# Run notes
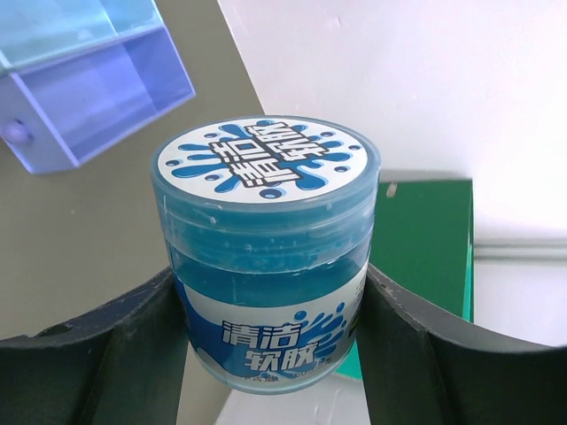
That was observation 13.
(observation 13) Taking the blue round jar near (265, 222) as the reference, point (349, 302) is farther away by 0.03m.
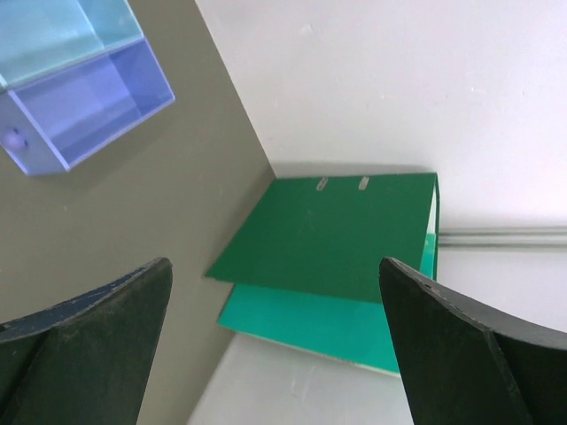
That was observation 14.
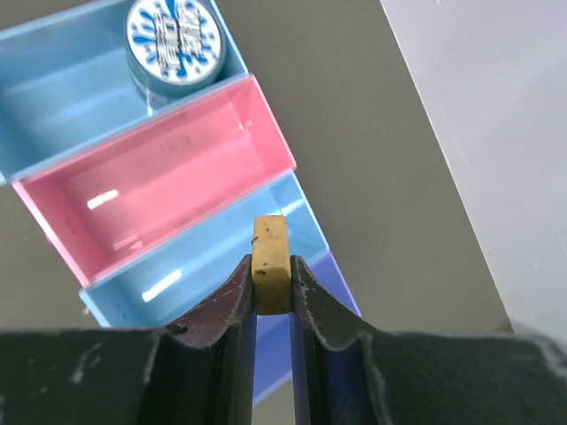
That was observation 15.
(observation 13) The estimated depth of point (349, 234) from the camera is 0.09m.
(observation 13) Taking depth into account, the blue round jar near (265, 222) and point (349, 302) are 0.04m apart.
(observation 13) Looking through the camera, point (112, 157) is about 0.37m away.
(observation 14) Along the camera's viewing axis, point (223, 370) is 0.62m out.
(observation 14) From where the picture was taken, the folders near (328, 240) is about 0.53m away.
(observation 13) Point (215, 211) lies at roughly 0.08m from the camera.
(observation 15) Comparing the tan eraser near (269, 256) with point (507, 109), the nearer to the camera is the tan eraser near (269, 256).
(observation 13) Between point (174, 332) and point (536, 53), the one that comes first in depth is point (174, 332).
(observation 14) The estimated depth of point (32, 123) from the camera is 0.29m.
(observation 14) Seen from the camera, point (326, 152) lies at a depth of 0.65m.
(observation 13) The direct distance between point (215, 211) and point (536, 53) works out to 0.51m.
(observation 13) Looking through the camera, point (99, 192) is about 0.36m away.
